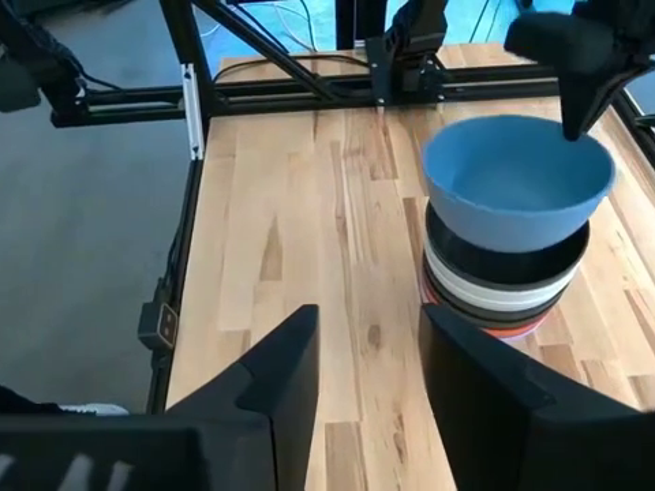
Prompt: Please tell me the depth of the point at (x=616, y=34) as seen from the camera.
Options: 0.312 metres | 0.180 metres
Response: 0.312 metres

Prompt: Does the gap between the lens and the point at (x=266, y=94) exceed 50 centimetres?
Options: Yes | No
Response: Yes

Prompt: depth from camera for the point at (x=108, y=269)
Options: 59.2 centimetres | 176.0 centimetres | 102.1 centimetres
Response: 176.0 centimetres

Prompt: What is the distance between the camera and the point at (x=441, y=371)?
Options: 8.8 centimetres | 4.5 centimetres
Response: 8.8 centimetres

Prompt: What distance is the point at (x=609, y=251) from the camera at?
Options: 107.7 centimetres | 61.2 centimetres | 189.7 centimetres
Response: 61.2 centimetres

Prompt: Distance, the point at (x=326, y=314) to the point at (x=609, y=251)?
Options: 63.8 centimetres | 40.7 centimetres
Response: 40.7 centimetres

